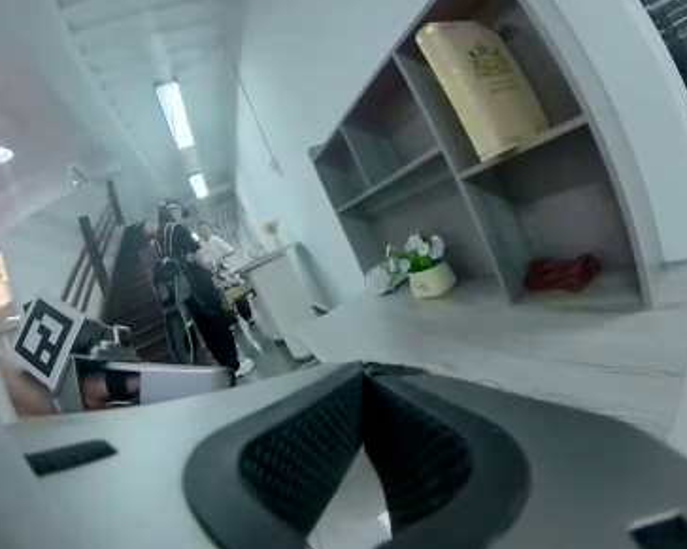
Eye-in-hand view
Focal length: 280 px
How much distance separates the camera from point column 606, row 372?
[a] 0.253 m [b] 0.524 m
a
Does point column 370, row 165 or point column 497, row 31 sit farther from the camera?
[a] point column 497, row 31 [b] point column 370, row 165
b
How do point column 425, row 146 and point column 268, row 180 compare, which is closer to the camera?
[a] point column 425, row 146 [b] point column 268, row 180
a
Tell me how far into the scene point column 384, row 72 sits, measured from the camera.
[a] 1.121 m [b] 0.510 m [c] 0.756 m
b
